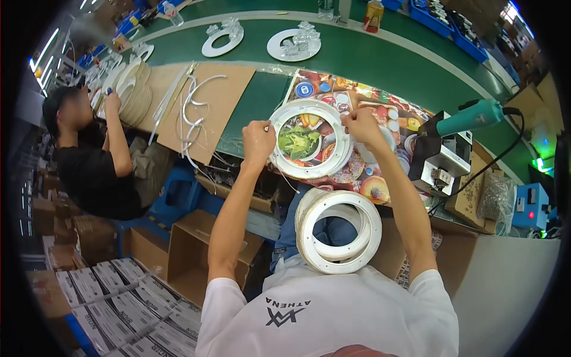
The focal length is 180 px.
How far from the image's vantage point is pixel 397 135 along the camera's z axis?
0.462 metres

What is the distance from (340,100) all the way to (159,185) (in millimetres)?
943

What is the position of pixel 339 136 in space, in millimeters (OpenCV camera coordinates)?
(134, -103, 470)

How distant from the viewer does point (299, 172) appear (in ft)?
1.531

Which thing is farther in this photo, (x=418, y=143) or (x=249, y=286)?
(x=249, y=286)

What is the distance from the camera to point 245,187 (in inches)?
13.94

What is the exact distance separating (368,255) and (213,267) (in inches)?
14.28

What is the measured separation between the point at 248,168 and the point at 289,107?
0.216 m

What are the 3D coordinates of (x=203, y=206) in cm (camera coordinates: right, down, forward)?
(-56.2, 20.5, 109.7)

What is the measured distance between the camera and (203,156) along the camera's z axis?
1.682 feet

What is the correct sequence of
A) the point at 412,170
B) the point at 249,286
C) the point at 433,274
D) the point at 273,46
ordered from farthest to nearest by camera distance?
1. the point at 249,286
2. the point at 273,46
3. the point at 412,170
4. the point at 433,274

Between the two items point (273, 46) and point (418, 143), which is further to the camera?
point (273, 46)

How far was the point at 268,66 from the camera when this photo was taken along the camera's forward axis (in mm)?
540

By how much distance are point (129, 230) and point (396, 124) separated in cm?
207.2

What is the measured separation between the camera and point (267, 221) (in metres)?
1.122

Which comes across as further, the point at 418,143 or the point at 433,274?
the point at 418,143

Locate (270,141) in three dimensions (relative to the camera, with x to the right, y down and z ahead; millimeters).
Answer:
(-40, -71, 380)

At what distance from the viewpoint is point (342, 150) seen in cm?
46.3

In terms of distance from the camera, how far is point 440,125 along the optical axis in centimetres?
25.3

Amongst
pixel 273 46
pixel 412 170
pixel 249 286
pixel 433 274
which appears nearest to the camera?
pixel 433 274

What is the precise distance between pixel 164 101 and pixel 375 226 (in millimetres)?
867

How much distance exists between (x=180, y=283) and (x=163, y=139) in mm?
813

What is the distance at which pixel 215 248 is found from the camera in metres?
0.328
